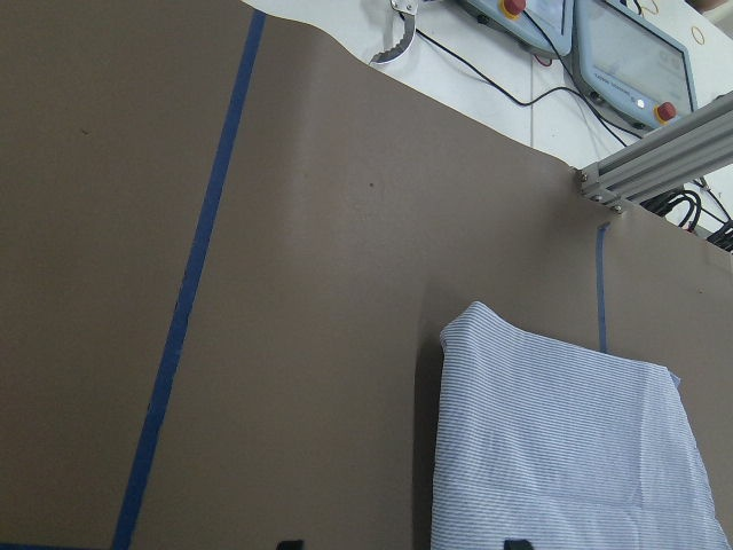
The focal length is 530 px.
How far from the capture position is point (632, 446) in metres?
0.50

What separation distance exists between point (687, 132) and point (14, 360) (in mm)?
545

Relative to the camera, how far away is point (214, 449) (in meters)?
0.32

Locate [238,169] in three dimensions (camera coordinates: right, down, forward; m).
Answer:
(-0.092, -0.078, 0.382)

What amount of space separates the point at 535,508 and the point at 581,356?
149 mm

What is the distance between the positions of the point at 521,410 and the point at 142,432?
29.4 centimetres

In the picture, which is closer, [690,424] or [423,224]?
[423,224]

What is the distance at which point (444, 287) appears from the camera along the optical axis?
44.9 cm

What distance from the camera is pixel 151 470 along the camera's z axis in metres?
0.30

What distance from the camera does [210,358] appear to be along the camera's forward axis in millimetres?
336

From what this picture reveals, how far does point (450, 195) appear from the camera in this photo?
0.48 meters

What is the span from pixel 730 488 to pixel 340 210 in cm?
52.3

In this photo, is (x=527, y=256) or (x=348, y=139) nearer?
(x=348, y=139)

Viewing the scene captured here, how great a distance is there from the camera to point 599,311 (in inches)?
21.25

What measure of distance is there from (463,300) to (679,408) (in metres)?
0.29

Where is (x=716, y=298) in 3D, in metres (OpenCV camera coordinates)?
(0.435, 0.025, 0.661)

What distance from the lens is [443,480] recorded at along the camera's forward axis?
0.38 metres

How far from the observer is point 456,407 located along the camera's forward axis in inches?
15.80

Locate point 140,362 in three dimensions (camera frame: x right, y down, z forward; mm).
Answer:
(-134, 50, 315)

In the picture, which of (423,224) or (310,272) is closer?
(310,272)

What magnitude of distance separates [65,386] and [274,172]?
198mm

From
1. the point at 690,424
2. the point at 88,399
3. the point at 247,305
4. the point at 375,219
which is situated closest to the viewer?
the point at 88,399

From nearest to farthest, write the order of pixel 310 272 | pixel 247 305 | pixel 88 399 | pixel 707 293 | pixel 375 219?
1. pixel 88 399
2. pixel 247 305
3. pixel 310 272
4. pixel 375 219
5. pixel 707 293
